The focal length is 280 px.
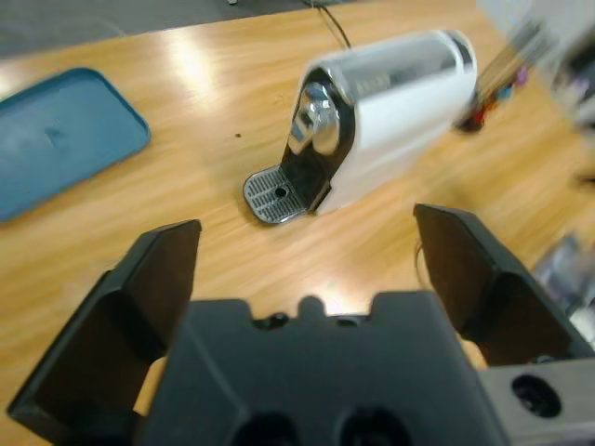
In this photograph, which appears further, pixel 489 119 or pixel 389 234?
pixel 489 119

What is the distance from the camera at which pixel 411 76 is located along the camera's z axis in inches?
10.42

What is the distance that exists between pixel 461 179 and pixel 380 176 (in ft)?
0.855

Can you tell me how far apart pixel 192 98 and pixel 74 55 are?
0.605 ft

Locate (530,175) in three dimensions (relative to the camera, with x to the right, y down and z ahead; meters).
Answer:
(0.525, -0.152, 0.633)

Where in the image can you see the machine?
(381, 121)

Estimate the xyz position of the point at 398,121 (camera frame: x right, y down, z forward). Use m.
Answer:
(0.094, -0.119, 0.274)

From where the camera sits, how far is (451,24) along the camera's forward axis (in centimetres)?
72.7

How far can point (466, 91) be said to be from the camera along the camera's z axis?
1.023 feet

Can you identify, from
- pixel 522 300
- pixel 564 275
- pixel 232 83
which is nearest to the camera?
pixel 522 300

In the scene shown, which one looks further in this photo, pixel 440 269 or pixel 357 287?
pixel 357 287

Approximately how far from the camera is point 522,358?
7.0cm

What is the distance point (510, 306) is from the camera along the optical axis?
7.4 cm

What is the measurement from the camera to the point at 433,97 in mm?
283

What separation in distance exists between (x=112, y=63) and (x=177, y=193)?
24.4 cm

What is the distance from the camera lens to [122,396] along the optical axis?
0.248 ft

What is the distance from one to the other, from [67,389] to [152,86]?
49.6 centimetres

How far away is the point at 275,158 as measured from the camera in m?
0.452
